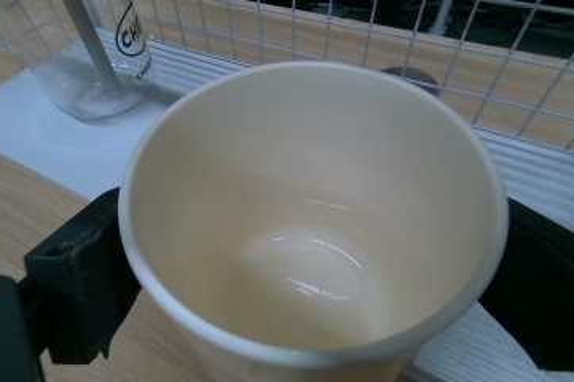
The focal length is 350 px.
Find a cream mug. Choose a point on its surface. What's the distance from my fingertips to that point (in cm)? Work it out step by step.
Where the fingertips would meet: at (299, 211), depth: about 11.2 cm
Cream mug: at (313, 207), depth: about 13.6 cm
Ahead = object depth - fingertip depth = 13.6 - 11.2 = 2.4 cm
Right of the fingertips: about 0.7 cm
Down from the fingertips: about 0.0 cm
Total distance = sqrt(ahead^2 + right^2 + down^2) = sqrt(2.4^2 + 0.7^2 + 0.0^2) = 2.5 cm
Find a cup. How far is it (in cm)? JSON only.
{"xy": [85, 54], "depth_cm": 19.3}
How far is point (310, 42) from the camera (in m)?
0.31
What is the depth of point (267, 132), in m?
0.11
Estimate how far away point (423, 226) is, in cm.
9.6
